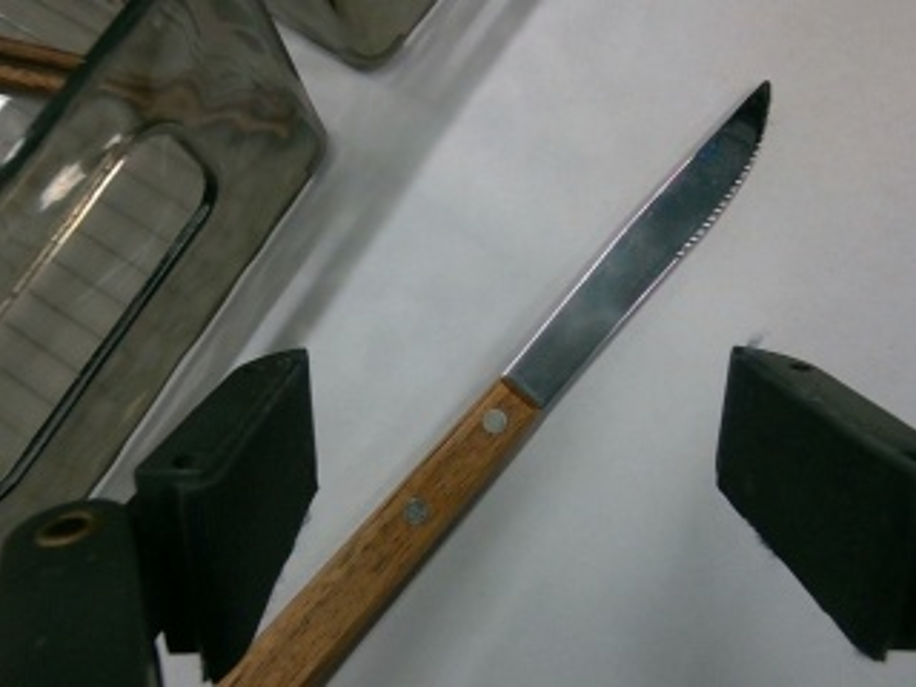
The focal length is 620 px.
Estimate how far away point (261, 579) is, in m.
0.08
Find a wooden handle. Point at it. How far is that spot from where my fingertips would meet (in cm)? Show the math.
Where the fingertips would meet: at (522, 385), depth ≈ 11.4 cm
Wooden handle: at (299, 651), depth ≈ 13.9 cm
Ahead = object depth - fingertip depth = 13.9 - 11.4 = 2.5 cm
Right of the fingertips ≈ -4.8 cm
Down from the fingertips ≈ 6.1 cm
Total distance = sqrt(ahead^2 + right^2 + down^2) = sqrt(2.5^2 + (-4.8)^2 + 6.1^2) = 8.2 cm
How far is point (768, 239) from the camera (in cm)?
16.1
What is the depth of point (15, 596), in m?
0.06
